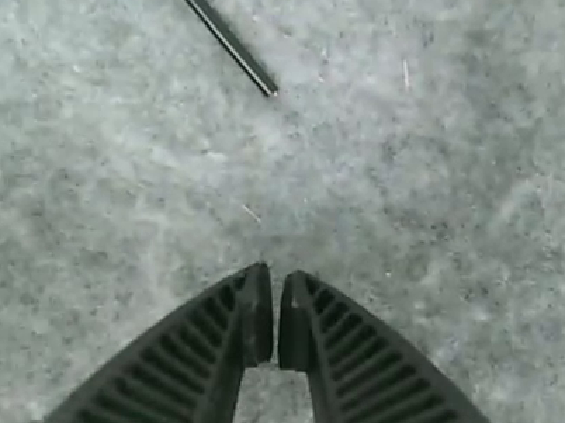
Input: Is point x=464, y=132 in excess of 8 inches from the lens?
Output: nope
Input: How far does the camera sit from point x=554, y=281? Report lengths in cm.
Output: 14.3 centimeters, roughly.
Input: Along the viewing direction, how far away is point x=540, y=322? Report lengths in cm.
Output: Depth: 14.2 centimeters.
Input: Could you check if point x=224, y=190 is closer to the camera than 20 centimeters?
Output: yep
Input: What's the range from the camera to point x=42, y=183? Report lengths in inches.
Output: About 5.4 inches.
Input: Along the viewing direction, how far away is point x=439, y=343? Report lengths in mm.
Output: 141 millimeters, roughly.
